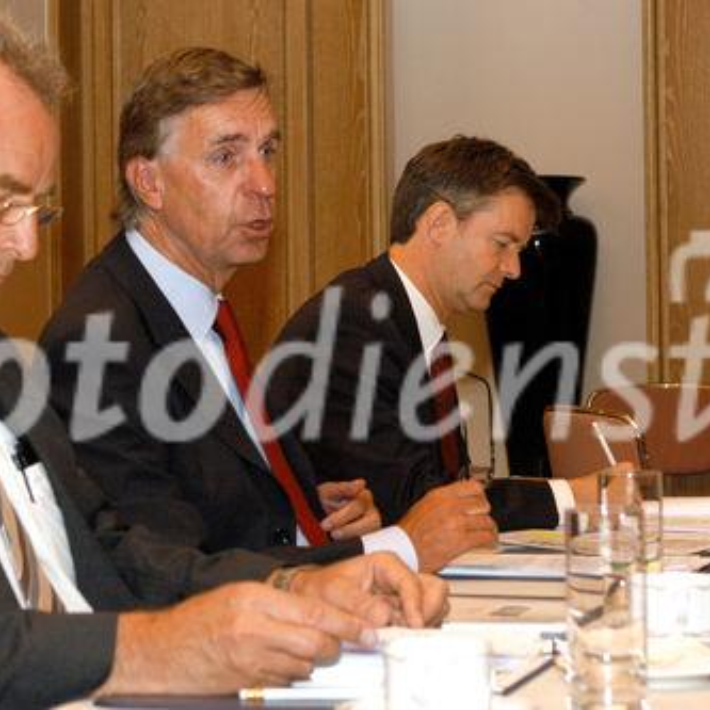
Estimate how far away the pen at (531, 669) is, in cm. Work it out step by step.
Opposite edges: (496, 694), (558, 646)
Physical size across the view ≈ 8.6 cm
Apparent size = sqrt((558 - 496)^2 + (694 - 646)^2) = 78 px
Focal length ≈ 1820 px
Distance from the camera = focal length * physical size / apparent size = 1820 * 8.6 / 78 = 200.7 cm
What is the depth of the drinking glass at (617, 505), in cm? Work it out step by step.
Opposite edges: (649, 469), (649, 570)
Physical size across the view ≈ 11.0 cm
Apparent size = 570 - 469 = 101 px
Distance from the camera = focal length * physical size / apparent size = 1820 * 11.0 / 101 = 198.2 cm
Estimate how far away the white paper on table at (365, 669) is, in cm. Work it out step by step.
Opposite edges: (293, 690), (563, 626)
Physical size across the view ≈ 31.0 cm
Apparent size = sqrt((563 - 293)^2 + (690 - 626)^2) = 277 px
Distance from the camera = focal length * physical size / apparent size = 1820 * 31.0 / 277 = 203.7 cm
